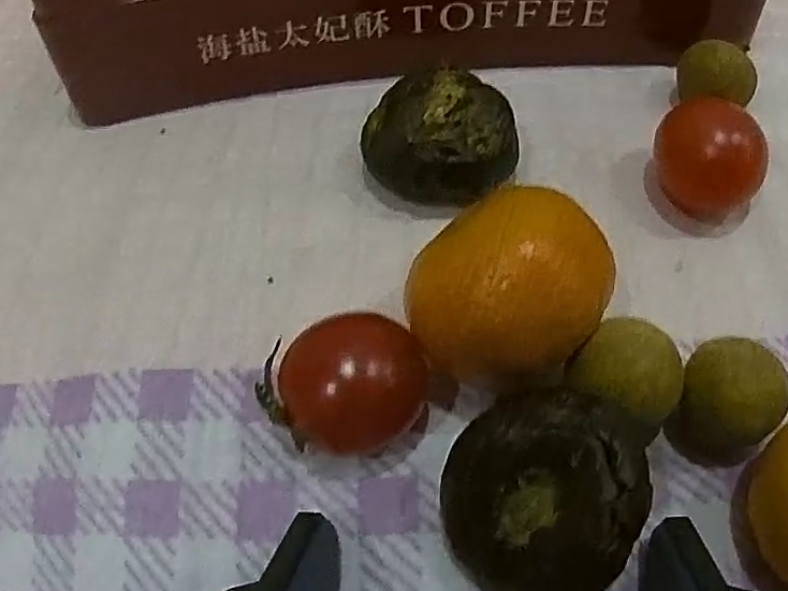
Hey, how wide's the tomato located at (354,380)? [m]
0.029
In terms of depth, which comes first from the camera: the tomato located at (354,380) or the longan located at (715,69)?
tomato
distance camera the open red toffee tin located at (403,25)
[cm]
17.3
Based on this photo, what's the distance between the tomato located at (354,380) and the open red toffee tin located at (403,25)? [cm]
11.4
